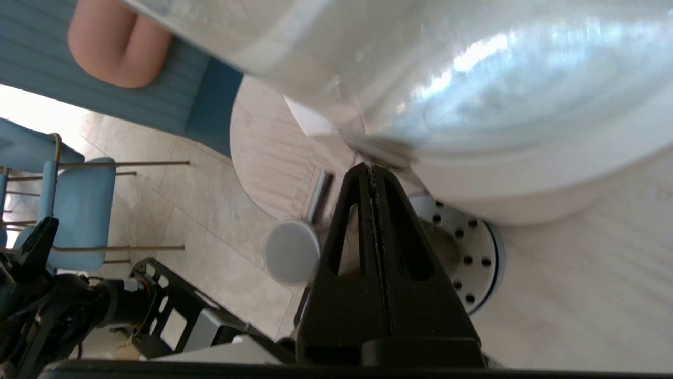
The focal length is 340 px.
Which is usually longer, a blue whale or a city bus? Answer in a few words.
A blue whale.

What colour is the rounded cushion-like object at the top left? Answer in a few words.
Pinkish orange.

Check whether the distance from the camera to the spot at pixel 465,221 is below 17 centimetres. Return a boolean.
false

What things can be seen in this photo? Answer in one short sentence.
A black gripper, a large glossy pale dish, a plate with dark spots, a small round grey object, a table, chairs with thin metal legs, and a bench with a rounded cushion.

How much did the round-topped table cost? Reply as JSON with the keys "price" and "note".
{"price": null, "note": "The photo can't show what the table cost."}

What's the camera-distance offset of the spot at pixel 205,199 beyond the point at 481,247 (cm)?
approximately 136.4 centimetres

